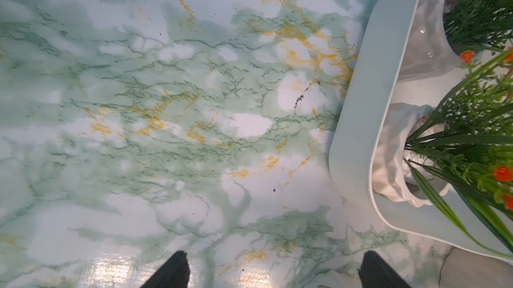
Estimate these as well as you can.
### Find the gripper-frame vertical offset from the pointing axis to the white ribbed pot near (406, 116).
Up: 0.8 inches.

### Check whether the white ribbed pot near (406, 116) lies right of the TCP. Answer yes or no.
Yes.

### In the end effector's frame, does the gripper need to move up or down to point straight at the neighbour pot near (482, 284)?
Down.

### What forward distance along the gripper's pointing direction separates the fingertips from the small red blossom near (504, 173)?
1.6 inches.

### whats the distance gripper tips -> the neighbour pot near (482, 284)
14.8 inches.

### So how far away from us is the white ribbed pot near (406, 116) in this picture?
7.3 inches.

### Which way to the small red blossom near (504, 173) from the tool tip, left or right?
Right.

